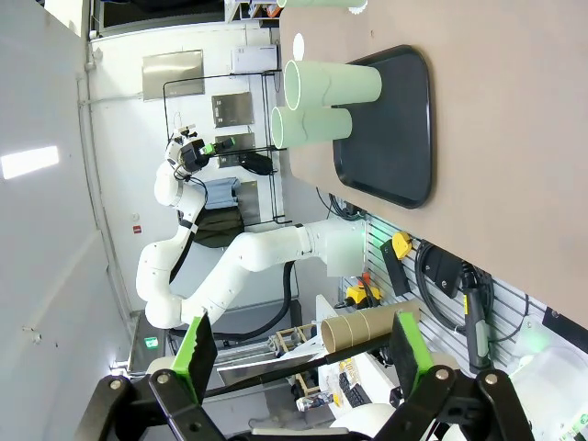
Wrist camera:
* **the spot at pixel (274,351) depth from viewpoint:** 12 feet.
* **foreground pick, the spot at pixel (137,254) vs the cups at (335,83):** The cups at (335,83).
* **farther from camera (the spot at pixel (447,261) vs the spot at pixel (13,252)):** The spot at pixel (13,252).
